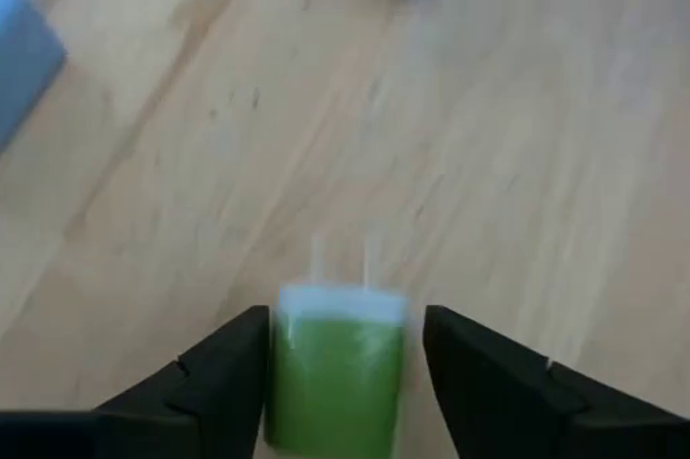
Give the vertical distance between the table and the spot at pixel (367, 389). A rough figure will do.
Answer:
2 cm
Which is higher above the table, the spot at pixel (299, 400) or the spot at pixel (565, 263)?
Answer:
The spot at pixel (299, 400)
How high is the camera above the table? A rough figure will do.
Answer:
12 cm
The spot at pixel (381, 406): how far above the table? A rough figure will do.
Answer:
2 cm
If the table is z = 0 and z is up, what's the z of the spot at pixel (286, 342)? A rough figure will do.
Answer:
2 cm
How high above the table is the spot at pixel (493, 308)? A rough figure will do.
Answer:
0 cm
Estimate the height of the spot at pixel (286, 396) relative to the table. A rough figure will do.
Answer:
2 cm
